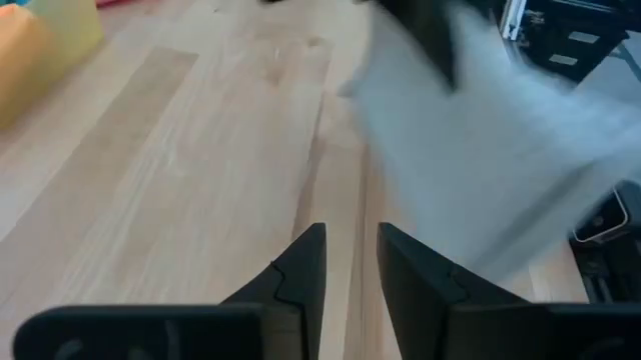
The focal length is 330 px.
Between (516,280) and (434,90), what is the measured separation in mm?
171

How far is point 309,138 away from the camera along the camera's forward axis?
0.302 meters

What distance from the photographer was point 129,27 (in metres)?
0.363

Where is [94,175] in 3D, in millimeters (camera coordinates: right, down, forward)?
(-178, -6, 250)

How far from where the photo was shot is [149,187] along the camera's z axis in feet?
0.824

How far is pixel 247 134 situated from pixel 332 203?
10.2 cm

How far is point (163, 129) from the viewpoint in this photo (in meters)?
0.286

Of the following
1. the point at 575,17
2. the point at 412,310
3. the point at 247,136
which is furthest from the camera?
the point at 575,17

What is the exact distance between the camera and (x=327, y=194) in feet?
0.884

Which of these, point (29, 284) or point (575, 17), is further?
point (575, 17)

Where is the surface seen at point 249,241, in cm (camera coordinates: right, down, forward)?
(-5.3, 4.3, 23.7)

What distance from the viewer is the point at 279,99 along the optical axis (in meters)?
0.327

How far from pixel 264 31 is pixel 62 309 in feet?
1.352

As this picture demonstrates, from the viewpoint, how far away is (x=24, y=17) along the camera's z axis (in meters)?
0.255

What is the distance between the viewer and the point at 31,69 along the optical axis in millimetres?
271

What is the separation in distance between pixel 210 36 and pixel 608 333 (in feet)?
1.373

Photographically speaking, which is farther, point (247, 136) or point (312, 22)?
point (312, 22)
